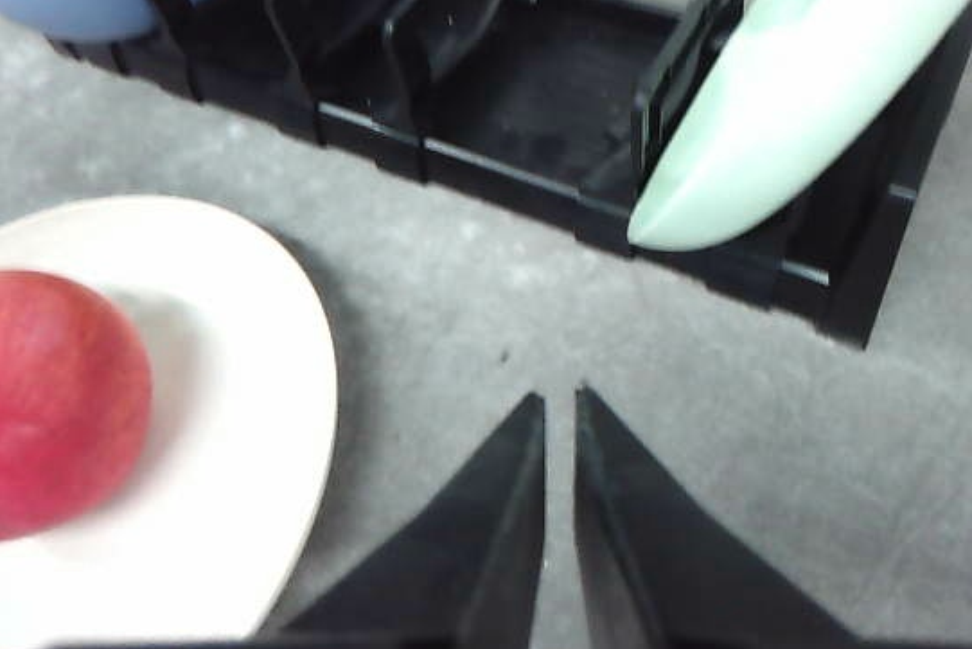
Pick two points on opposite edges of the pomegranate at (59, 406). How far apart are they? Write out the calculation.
Actual size ≈ 7.2 cm
Edge pixels: (59, 277), (59, 522)
Size in the image = 522 - 277 = 245 px
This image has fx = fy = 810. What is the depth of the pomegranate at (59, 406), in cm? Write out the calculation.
Depth = focal length · actual size / size in the image = 810 · 7.2 / 245 = 23.8 cm
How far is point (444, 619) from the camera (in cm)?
6.9
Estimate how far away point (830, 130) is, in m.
0.166
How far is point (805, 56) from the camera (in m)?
0.151
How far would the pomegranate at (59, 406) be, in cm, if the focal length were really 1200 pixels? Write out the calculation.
Depth = focal length · actual size / size in the image = 1200 · 7.2 / 245 = 35.3 cm
